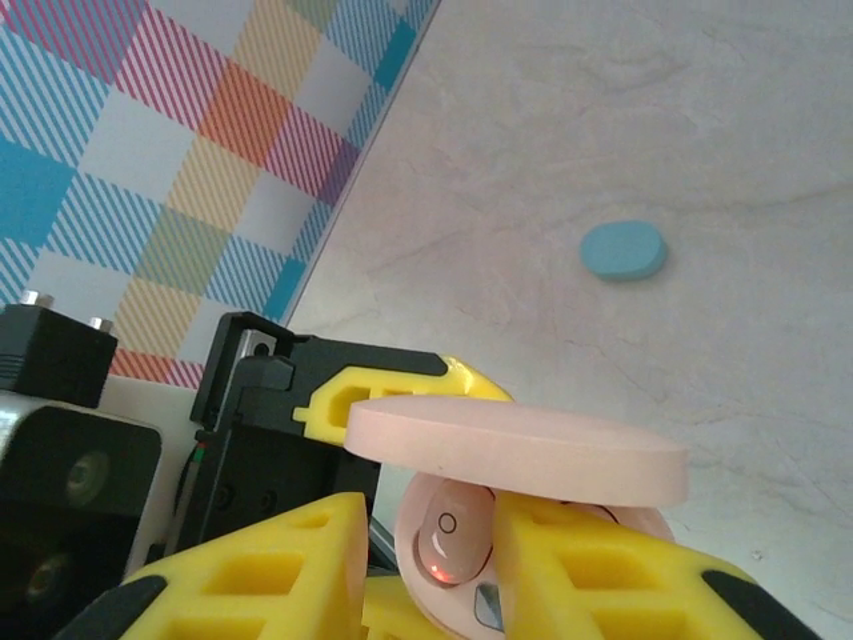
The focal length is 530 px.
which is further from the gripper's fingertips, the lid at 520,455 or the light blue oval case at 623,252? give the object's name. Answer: the light blue oval case
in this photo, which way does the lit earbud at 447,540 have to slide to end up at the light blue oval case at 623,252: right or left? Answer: right
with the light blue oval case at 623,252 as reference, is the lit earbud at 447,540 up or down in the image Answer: down
